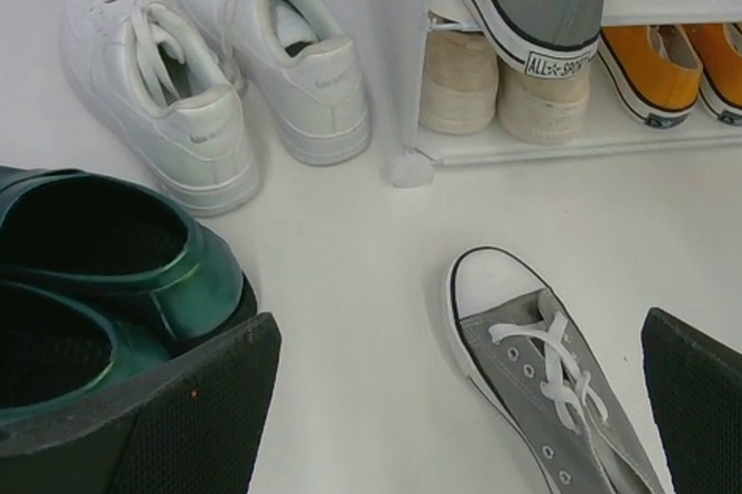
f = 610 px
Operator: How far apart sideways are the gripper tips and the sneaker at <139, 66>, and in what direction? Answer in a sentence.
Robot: The sideways correction needed to align the end effector with the sneaker at <139, 66> is 9.0 in left.
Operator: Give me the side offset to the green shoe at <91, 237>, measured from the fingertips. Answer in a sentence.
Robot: Relative to the jaws, the side-to-side position of the green shoe at <91, 237> is 9.4 in left.
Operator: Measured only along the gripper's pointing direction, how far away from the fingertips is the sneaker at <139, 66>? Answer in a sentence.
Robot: The approach-axis offset between the TCP and the sneaker at <139, 66> is 11.6 in.
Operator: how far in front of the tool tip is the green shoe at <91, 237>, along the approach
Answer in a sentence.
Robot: In the pointing direction, the distance still to close between the jaws and the green shoe at <91, 237> is 6.8 in.
